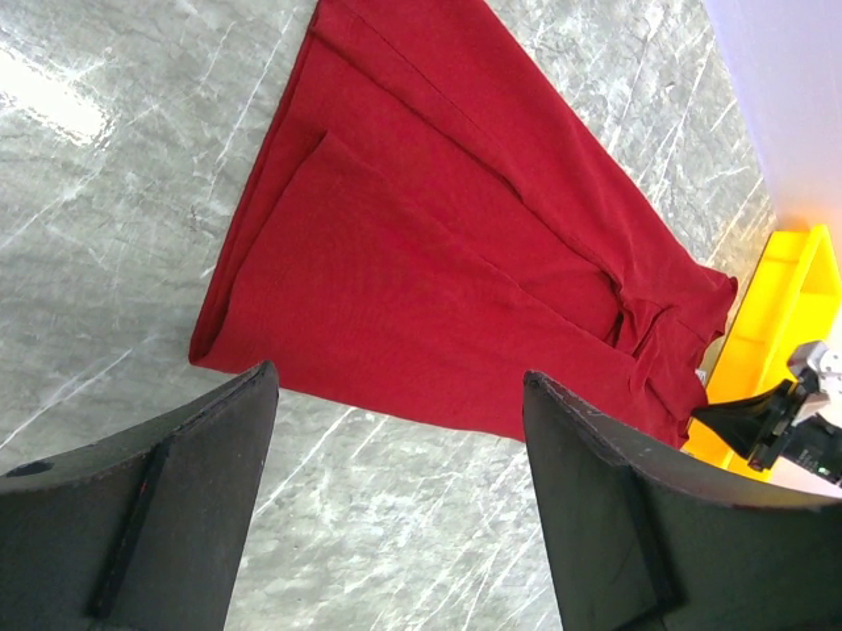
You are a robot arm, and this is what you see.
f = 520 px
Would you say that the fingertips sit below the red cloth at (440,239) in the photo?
Yes.
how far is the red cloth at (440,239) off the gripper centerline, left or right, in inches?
Probably 0.7 in to the right.
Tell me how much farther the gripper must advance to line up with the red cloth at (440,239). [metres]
About 0.177 m along the axis.
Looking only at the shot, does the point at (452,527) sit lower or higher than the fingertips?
In the shot, the point at (452,527) appears lower than the fingertips.
